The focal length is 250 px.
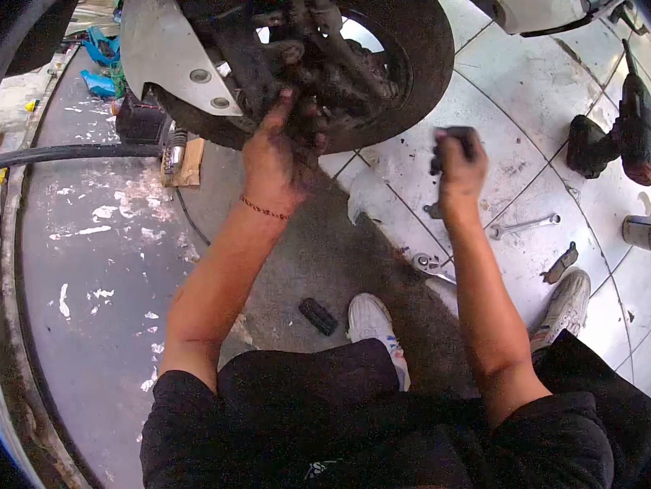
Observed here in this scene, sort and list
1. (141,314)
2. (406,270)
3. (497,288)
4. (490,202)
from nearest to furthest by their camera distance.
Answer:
(497,288), (490,202), (406,270), (141,314)

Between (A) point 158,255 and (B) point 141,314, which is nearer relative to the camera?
(B) point 141,314

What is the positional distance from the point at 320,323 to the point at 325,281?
0.386ft

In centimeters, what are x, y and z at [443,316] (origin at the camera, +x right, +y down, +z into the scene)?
(25.4, 15.6, 48.4)

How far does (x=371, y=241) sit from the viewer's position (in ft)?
1.775

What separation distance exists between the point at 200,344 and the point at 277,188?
190 millimetres

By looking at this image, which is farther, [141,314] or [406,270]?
[141,314]

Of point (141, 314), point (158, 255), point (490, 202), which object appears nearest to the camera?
point (490, 202)

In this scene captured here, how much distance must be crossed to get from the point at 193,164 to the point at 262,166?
74.1cm

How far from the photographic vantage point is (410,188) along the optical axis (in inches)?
19.11

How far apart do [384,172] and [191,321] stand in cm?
44.6

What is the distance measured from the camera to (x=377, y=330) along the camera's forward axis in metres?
0.511

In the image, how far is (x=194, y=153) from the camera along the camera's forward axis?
0.785 meters

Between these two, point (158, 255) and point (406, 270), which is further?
point (158, 255)

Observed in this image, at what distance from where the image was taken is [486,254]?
265 millimetres

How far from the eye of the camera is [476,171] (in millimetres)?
242

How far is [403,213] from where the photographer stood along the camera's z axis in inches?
19.62

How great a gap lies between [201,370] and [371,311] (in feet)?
1.251

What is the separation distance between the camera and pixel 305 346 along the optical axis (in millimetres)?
663

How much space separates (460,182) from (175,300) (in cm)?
36.6

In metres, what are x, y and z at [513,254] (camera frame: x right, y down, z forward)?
(0.372, 0.021, 0.397)

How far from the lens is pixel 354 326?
0.548 m

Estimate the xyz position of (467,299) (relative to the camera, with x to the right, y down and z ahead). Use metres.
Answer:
(0.190, 0.074, 0.293)
